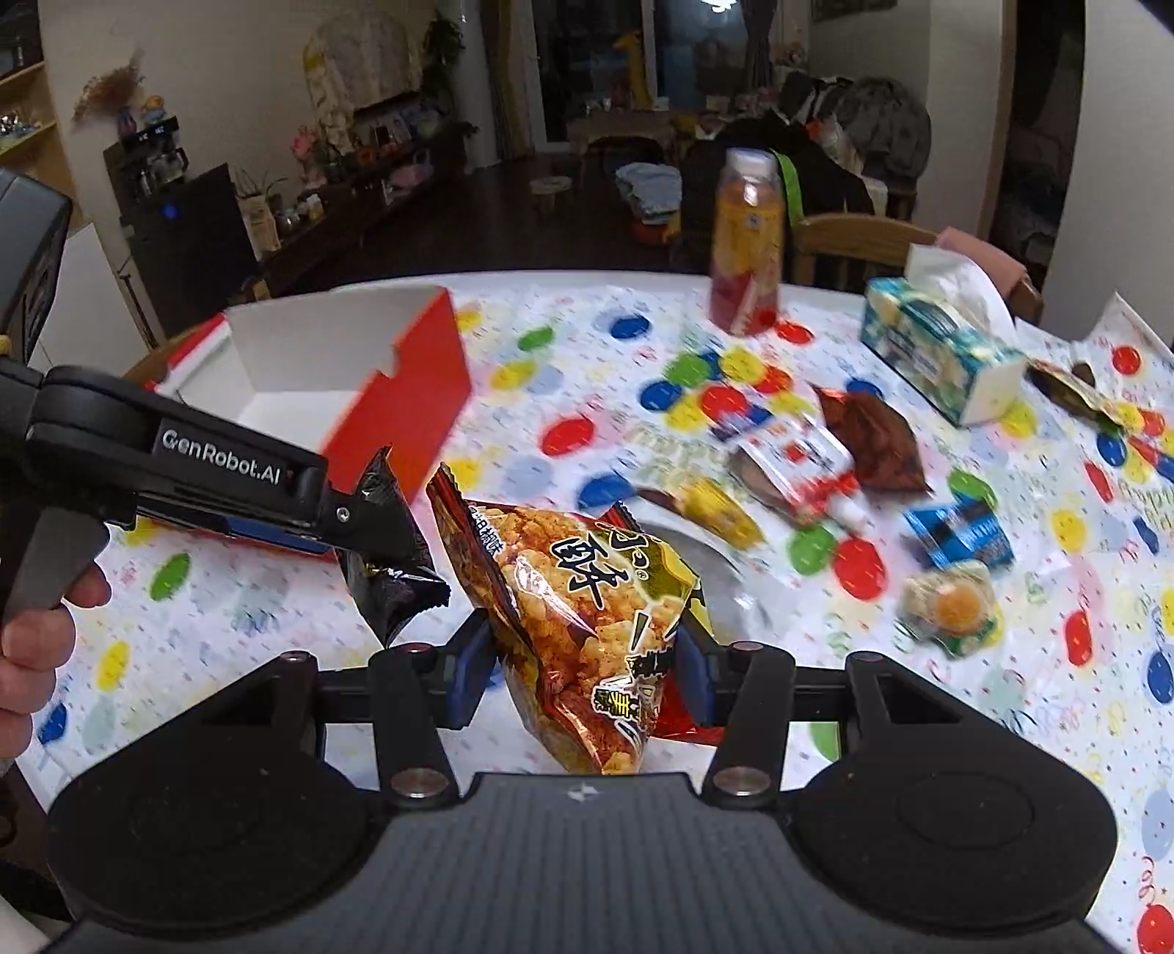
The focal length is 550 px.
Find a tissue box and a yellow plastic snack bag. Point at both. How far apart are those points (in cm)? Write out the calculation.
Tissue box: pixel (963, 369), depth ≈ 37.7 cm
Yellow plastic snack bag: pixel (585, 601), depth ≈ 12.8 cm
Difference in the image plane ≈ 35.0 cm
Depth difference = 37.7 − 12.8 = 24.9 cm
Total distance = √(difference in the image plane² + depth difference²) = √(35.0² + 24.9²) = 43.0 cm
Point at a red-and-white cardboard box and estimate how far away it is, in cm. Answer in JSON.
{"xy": [344, 376], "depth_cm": 50.7}
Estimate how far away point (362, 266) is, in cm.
274.6
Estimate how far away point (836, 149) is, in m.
1.587
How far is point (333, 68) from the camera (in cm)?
240.6
